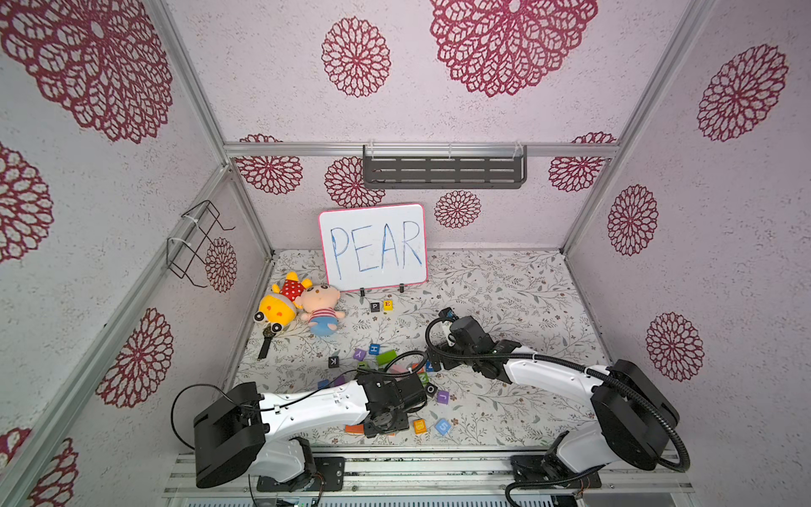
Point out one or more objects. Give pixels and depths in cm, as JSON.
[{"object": "pink framed whiteboard", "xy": [375, 246], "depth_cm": 106.2}, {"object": "purple block", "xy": [444, 397], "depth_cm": 86.7}, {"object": "yellow red plush toy", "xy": [278, 309], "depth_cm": 98.4}]
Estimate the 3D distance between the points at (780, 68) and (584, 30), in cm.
37.2
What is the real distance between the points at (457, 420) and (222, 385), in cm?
70.1
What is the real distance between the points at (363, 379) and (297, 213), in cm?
77.1
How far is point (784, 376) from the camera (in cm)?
56.5
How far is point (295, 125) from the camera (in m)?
0.903
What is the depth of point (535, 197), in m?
1.107
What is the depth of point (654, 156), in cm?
85.6
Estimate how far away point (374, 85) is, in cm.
82.9
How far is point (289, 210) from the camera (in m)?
1.130
